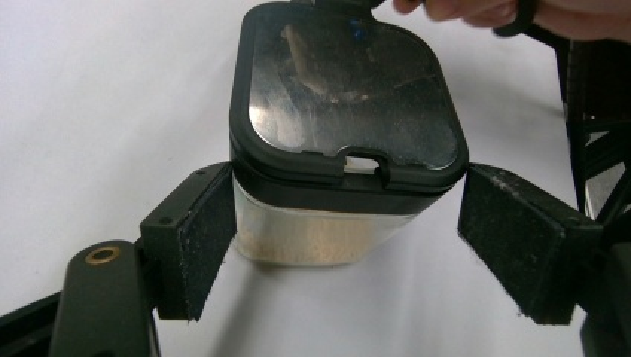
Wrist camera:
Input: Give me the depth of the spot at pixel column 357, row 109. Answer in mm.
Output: 92
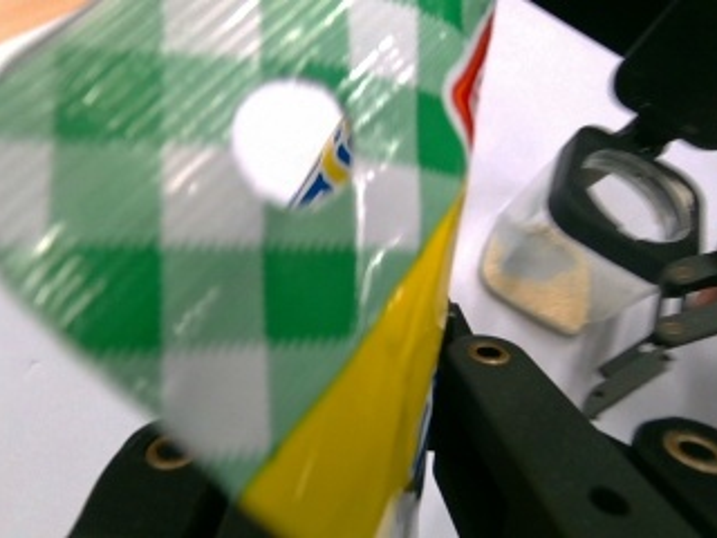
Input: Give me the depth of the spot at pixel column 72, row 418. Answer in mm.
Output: 191
